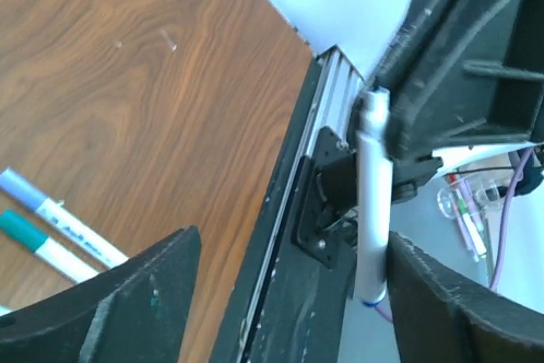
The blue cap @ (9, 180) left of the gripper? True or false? true
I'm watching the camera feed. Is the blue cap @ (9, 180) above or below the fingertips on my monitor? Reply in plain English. In the camera image, the blue cap @ (9, 180) is above the fingertips.
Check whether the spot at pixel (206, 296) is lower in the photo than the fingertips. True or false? True.
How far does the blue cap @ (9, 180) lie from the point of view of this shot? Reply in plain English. Depth: 27.2 cm.
